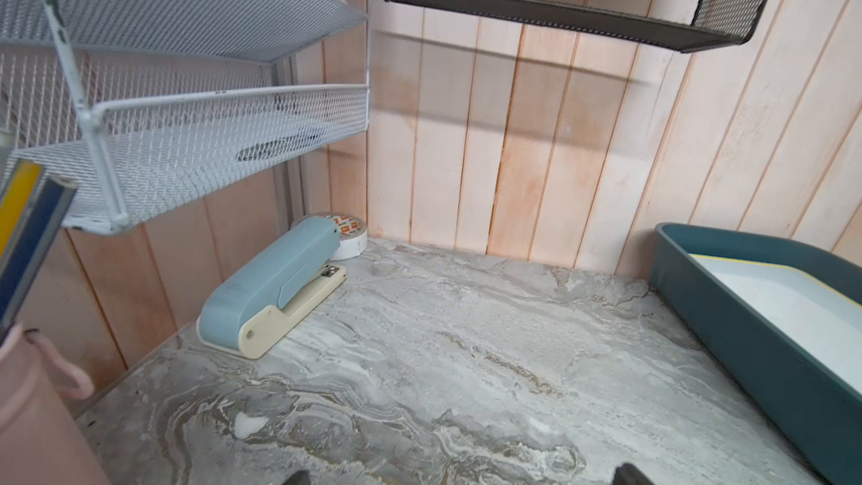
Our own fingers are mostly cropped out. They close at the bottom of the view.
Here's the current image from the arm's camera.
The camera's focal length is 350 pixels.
Determine how far the end effector tips are from the blue stapler near 272,288.
[A] 4.7 inches
[B] 9.9 inches
[C] 6.8 inches

[B]

How far from the tips of my gripper is the tape roll near 351,235?
[A] 9.9 inches
[B] 36.1 inches
[C] 23.4 inches
[D] 15.2 inches

[D]

